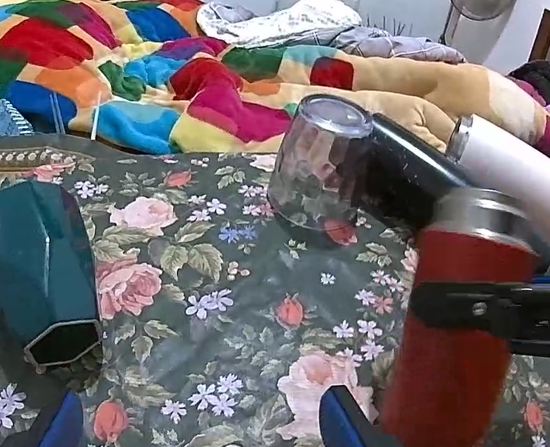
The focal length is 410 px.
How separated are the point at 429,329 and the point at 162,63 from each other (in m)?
0.747

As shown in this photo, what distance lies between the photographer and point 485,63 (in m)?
1.859

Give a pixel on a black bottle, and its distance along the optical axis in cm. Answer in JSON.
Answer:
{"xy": [414, 172], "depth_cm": 30.9}

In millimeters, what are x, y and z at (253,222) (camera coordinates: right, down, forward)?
(-16, -1, 305)

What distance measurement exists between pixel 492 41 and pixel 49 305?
2.293m

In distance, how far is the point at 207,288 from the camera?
0.834ft

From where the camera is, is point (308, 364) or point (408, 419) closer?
point (408, 419)

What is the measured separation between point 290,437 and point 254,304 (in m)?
0.087

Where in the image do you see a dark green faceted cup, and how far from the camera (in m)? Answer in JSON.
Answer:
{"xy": [37, 272], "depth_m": 0.173}

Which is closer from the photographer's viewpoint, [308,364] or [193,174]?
[308,364]

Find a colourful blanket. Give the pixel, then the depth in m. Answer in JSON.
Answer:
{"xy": [134, 65], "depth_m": 0.742}

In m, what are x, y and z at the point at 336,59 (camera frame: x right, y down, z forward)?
(0.132, -0.331, 0.779)

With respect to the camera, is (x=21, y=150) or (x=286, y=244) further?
(x=21, y=150)

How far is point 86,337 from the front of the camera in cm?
19.2

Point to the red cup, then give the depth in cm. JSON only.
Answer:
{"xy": [448, 352], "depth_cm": 15.6}

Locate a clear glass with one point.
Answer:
[318, 165]

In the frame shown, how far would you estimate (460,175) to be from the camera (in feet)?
0.985

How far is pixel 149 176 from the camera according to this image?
13.11 inches

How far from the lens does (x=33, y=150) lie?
0.463 m

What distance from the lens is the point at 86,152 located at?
0.480 m

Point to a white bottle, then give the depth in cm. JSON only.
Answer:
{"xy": [521, 178], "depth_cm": 31.7}

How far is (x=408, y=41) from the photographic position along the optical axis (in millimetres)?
829

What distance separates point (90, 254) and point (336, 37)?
78.8 cm
